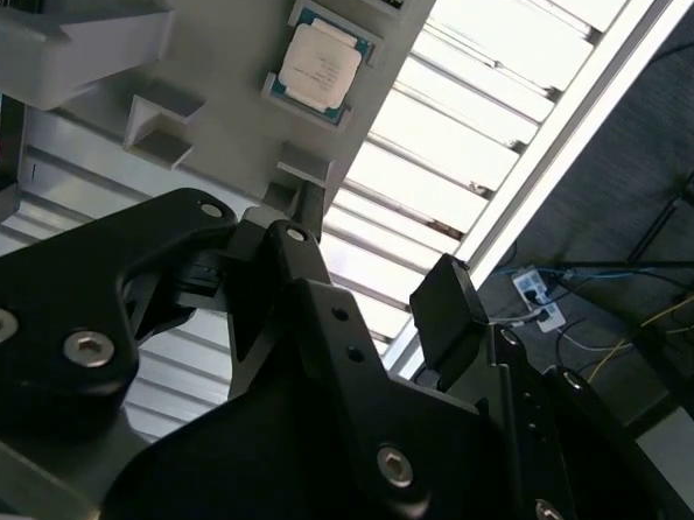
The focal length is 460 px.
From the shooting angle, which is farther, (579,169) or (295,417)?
(579,169)

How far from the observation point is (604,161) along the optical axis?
115.8 centimetres

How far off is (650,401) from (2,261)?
1945 mm

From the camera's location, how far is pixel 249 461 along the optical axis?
0.203ft

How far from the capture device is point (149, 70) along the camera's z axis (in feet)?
0.992

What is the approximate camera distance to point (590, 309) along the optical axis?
1357 millimetres

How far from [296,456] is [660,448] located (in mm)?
1957

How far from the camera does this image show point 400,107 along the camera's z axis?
0.315m

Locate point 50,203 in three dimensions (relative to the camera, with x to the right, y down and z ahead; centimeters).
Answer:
(-23.3, -4.5, 36.0)

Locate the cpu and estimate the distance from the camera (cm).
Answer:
[321, 61], 28.3 cm

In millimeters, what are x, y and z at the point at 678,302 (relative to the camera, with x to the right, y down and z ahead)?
(985, 127, 1357)

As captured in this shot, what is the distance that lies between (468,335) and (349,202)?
239 mm

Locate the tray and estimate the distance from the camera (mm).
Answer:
(209,43), 293 mm

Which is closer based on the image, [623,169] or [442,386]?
[442,386]

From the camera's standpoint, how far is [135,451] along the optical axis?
0.061 meters

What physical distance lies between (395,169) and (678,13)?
196 mm

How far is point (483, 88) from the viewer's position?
309mm

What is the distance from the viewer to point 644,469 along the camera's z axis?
9.1 centimetres

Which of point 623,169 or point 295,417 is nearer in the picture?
point 295,417
